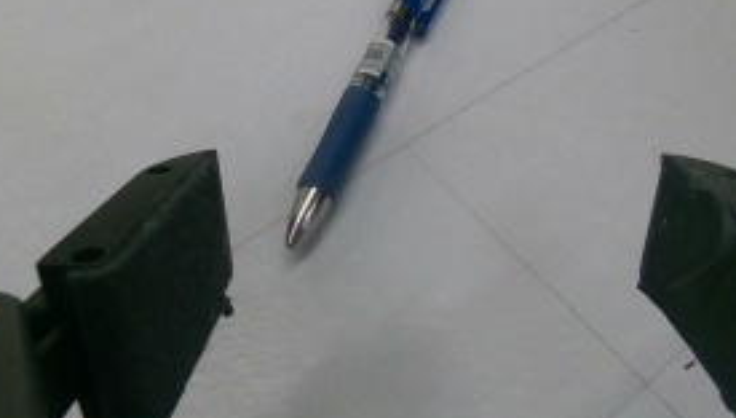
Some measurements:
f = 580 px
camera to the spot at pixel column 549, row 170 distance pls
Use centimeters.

about 16.9 centimeters

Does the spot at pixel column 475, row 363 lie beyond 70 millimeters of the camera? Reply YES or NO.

YES

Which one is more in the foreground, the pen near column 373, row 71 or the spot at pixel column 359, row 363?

the spot at pixel column 359, row 363

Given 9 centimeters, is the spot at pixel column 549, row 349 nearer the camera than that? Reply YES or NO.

NO

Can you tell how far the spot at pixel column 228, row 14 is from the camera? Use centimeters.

about 21.4 centimeters

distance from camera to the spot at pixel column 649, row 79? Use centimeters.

about 18.7 centimeters

